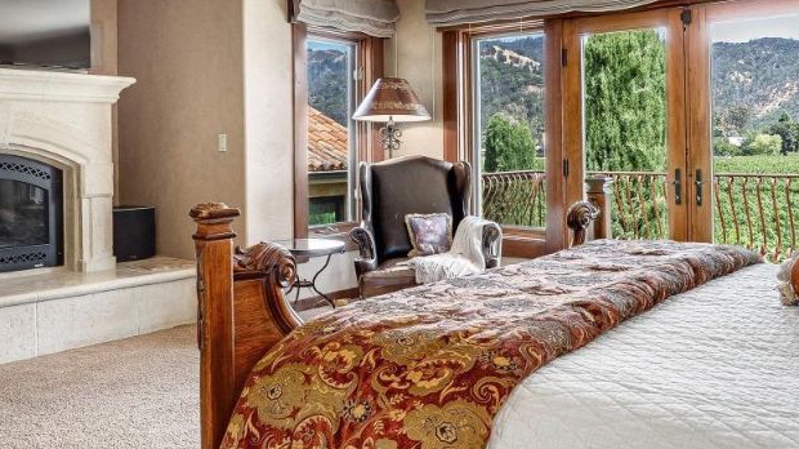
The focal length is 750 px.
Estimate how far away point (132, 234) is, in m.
5.20
